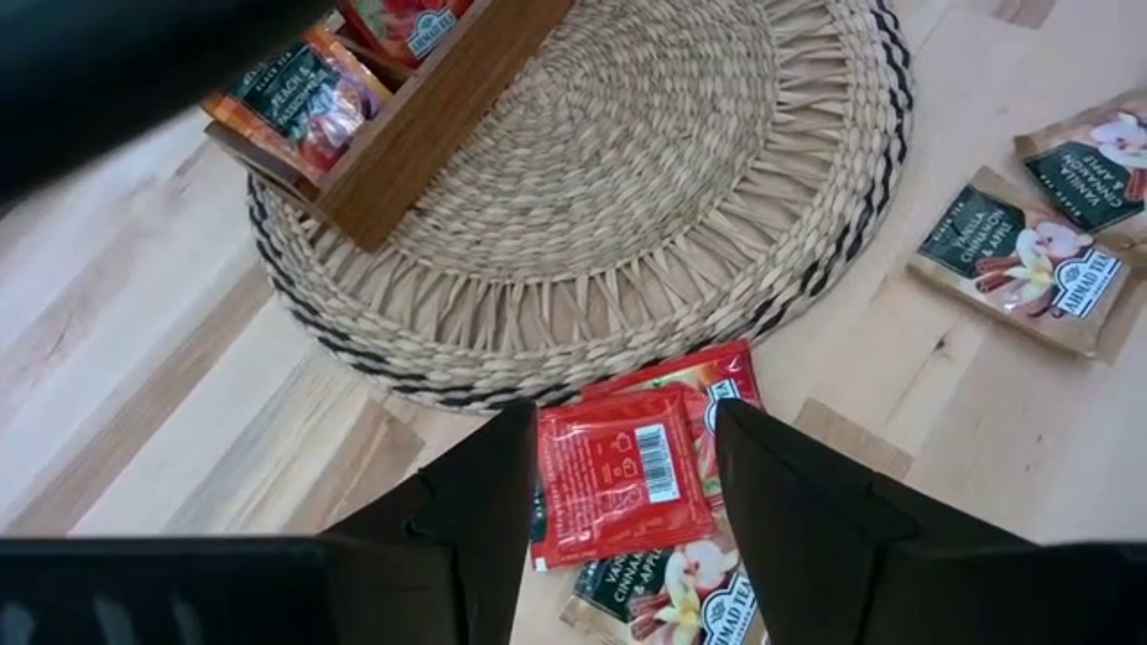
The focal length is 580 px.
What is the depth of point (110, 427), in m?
0.311
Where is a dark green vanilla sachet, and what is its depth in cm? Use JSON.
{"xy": [672, 583], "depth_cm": 22.9}
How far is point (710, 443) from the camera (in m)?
0.241
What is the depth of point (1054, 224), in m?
0.247
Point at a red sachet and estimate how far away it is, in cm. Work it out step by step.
Position in the image: (610, 470)
Endpoints: (604, 398), (632, 553)
Size in pixels = √((632 − 604)² + (553 − 398)²) = 158 px
Real size ≈ 6.4 cm
Distance = focal length × real size / size in pixels = 580 × 6.4 / 158 = 23.5 cm
